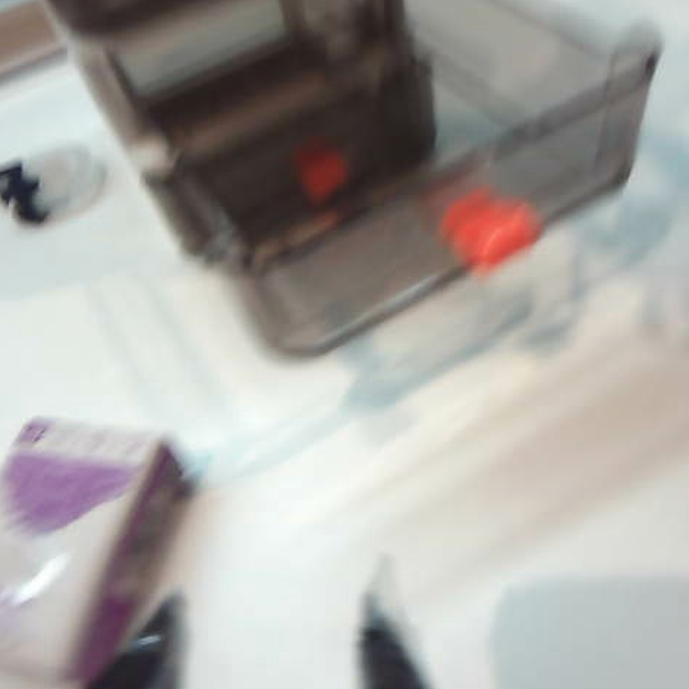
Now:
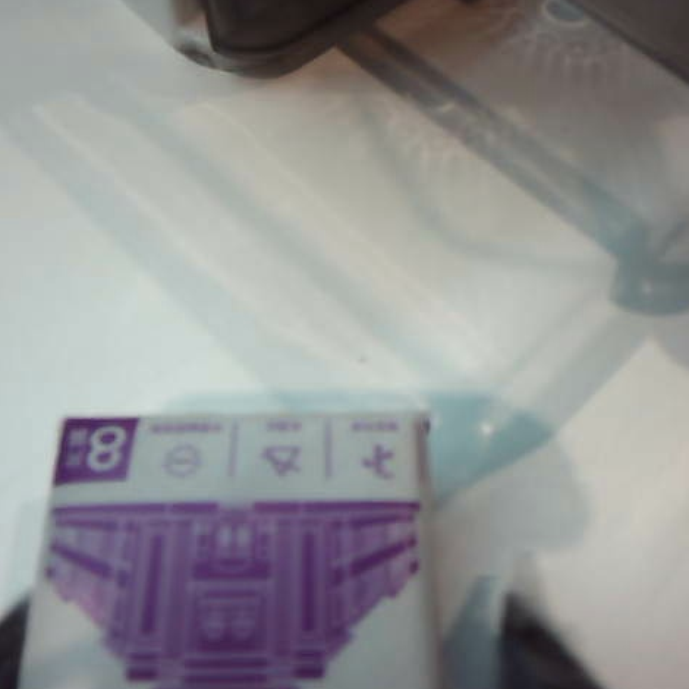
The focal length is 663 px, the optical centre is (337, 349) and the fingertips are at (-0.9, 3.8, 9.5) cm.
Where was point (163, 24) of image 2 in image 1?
[174, 238]
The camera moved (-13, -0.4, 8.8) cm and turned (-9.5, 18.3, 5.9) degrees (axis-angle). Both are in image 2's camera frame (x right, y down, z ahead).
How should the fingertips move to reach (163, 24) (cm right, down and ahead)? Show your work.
Same point in image 1: (174, 238)
Lens distortion: small
With the camera's turn undone = (174, 238) rotated by (9.5, -18.3, -5.9) degrees = (-114, 127)
Shift in x = -114 − 163 = -277 px
Pixels from centre = -114 − 337 = -451 px
Depth = (focal length × move right − pixels from centre × move ahead) / shift = (663 × (-13) − (-451) × 8.8) / (-277) = (-8619 − (-3968.8)) / (-277) = -4650.2 / (-277) = 16.8 cm
Right of the camera = (x − centre x) × depth / focal length = (163 − 337) × 16.8 / 663 = -4.4 cm
Down from the camera = (y − centre y) × depth / focal length = (24 − 349) × 16.8 / 663 = -8.2 cm
Offset = (right, down, depth) − fingertips = (-4.4, -8.2, 16.8) − (-0.9, 3.8, 9.5) = (-3.5, -12.0, 7.3) cm
Between the fingers? no
